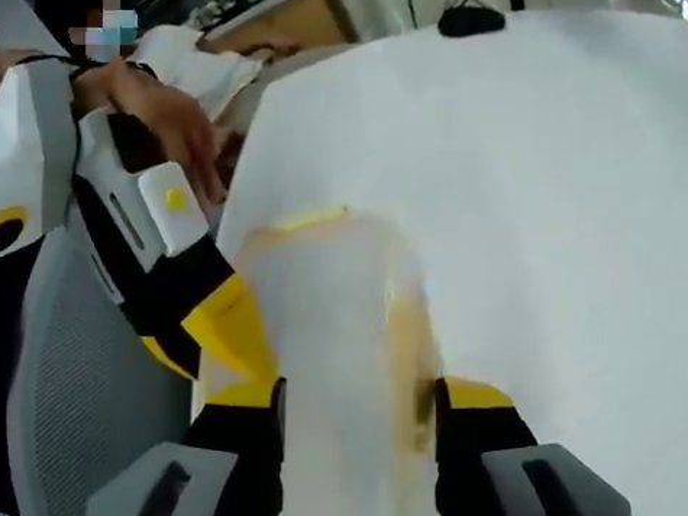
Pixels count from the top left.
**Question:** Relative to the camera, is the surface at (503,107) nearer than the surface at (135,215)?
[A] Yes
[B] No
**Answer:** [B]

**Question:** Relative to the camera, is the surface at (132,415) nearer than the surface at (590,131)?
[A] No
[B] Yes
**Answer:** [A]

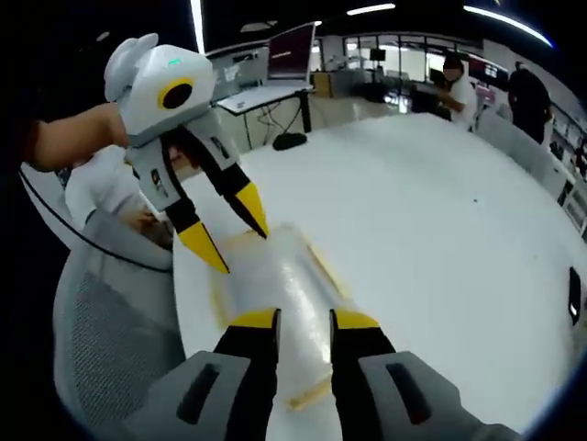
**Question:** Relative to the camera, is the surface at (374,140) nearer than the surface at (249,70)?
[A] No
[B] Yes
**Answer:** [B]

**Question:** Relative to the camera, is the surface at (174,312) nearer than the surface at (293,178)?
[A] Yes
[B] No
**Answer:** [A]

